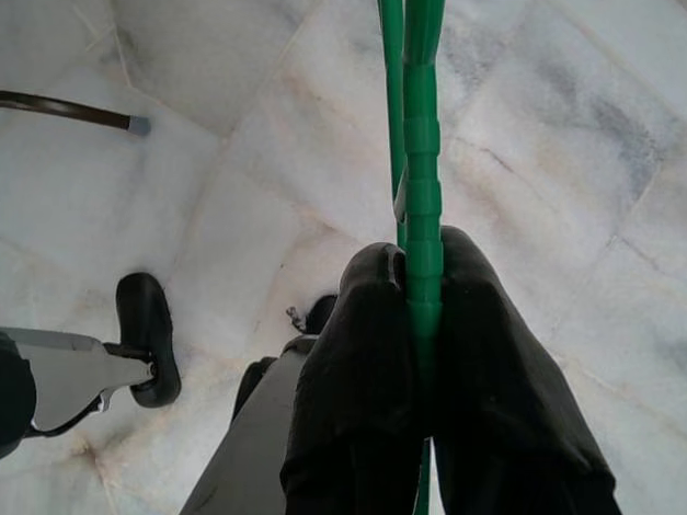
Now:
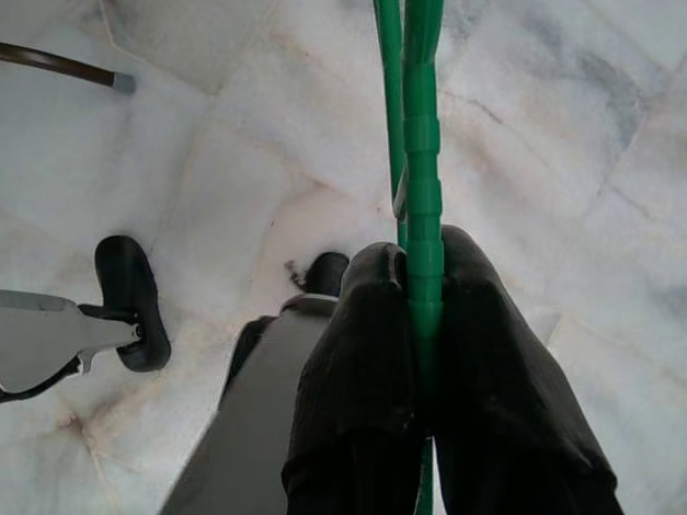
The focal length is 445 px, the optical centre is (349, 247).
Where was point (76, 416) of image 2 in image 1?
[89, 446]
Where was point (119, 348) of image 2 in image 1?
[134, 386]
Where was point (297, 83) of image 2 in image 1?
[309, 128]
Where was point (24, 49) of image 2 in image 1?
[44, 99]
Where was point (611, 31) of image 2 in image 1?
[628, 80]
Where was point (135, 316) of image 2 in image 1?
[150, 354]
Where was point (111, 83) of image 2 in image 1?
[126, 126]
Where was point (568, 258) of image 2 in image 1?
[574, 307]
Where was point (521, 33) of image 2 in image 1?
[535, 81]
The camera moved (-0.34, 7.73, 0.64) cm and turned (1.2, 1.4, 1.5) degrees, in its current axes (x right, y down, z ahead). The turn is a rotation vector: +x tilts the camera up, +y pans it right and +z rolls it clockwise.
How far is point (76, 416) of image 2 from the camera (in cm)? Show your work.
Match in image 1: (89, 446)
Lens distortion: small
Corrected for the turn = (89, 446) rotated by (-1.2, -1.4, -1.5) degrees = (77, 467)
Parallax in y = 467 - 416 = 51 px
Pixels from centre = 467 - 247 = 220 px
Depth = (focal length · move down - pixels from centre · move ahead) / parallax = (445 · 7.73 - 220 · 0.64) / 51 = (3439.85 - 140.8) / 51 = 3299.05 / 51 = 64.7 cm
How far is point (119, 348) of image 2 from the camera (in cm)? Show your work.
Match in image 1: (134, 386)
Lens distortion: small
Corrected for the turn = (134, 386) rotated by (-1.2, -1.4, -1.5) degrees = (123, 404)
Parallax in y = 404 - 348 = 56 px
Pixels from centre = 404 - 247 = 157 px
Depth = (focal length · move down - pixels from centre · move ahead) / parallax = (445 · 7.73 - 157 · 0.64) / 56 = (3439.85 - 100.48) / 56 = 3339.37 / 56 = 59.6 cm
